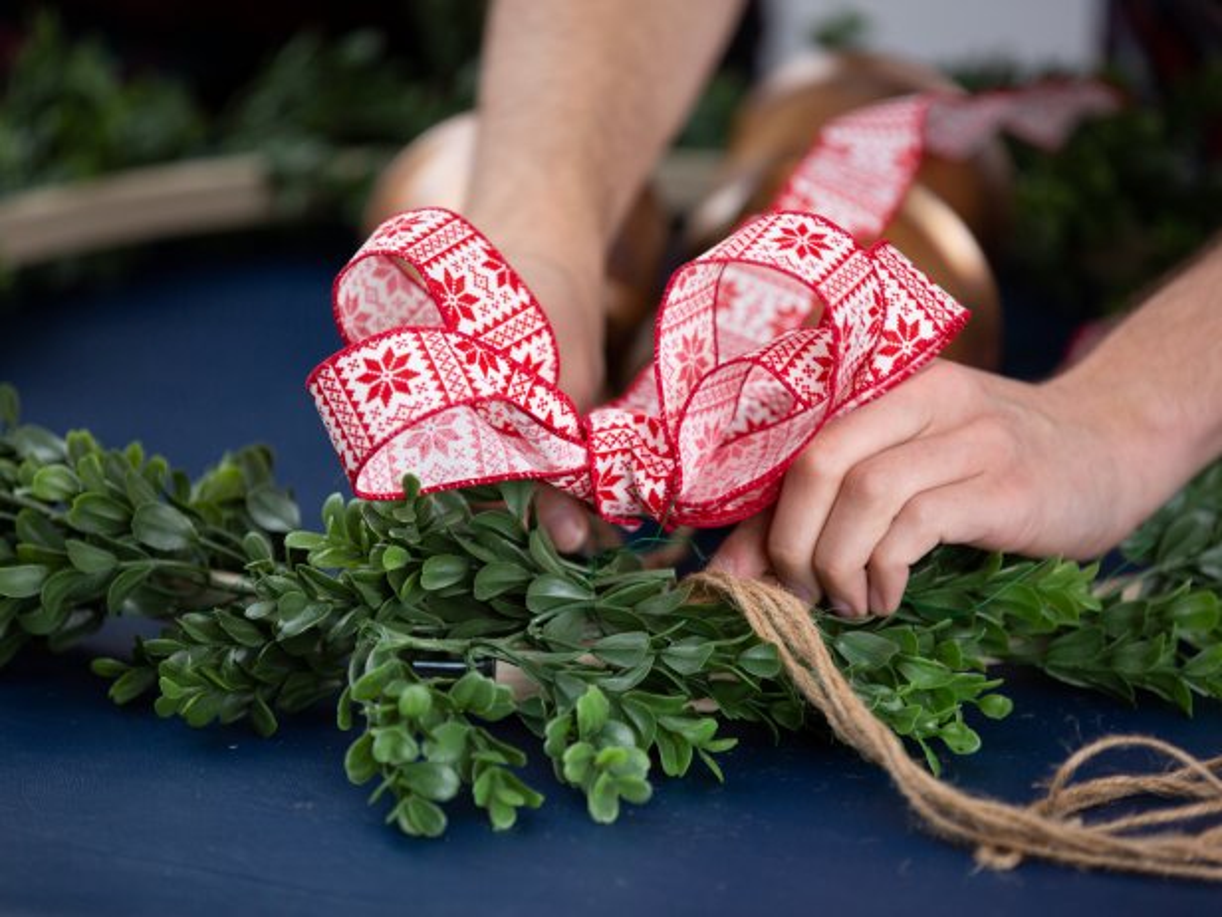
**Of the spot at pixel (978,294) and the patterned ribbon at pixel (715,334), which is a longer way from the camera?**
The spot at pixel (978,294)

**what is distance of the spot at pixel (1107,370) to the camera**
Around 843 mm

**So how far away from us is the spot at pixel (443,552) in this picture?**
Around 762 mm

**Please compute the straight-line distance between the patterned ribbon at pixel (715,334) and the spot at pixel (443,552).**
Around 109 mm

**How far does the spot at pixel (1084,524) lie from the point of view of this shot?**
Around 806 mm

**Can you estimate how far the spot at pixel (1107,370) is from the spot at pixel (1084,524)?**
Around 63 mm

